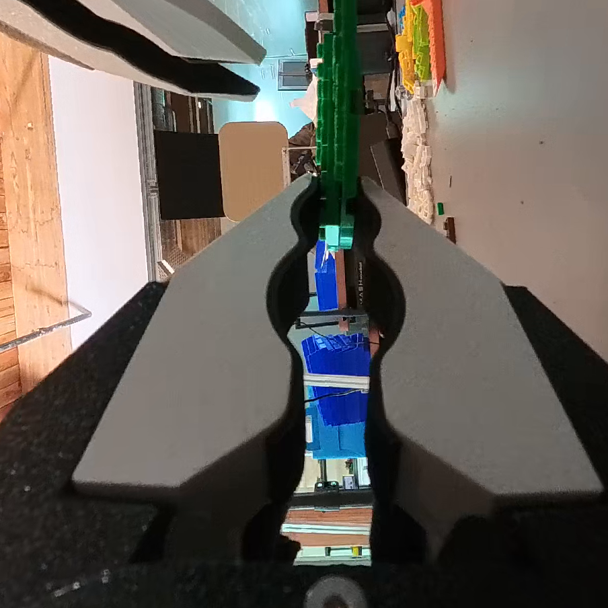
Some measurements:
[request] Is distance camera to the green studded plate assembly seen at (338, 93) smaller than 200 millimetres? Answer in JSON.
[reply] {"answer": true}
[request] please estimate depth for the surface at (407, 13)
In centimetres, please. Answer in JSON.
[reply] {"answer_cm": 36.6}
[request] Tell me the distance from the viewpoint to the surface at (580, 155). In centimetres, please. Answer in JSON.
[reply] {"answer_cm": 11.2}
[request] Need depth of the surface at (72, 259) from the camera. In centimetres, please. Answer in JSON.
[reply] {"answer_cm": 425.4}
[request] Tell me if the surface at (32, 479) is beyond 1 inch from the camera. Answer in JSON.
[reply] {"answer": true}
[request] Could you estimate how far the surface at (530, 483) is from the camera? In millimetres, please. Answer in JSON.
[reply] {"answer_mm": 66}
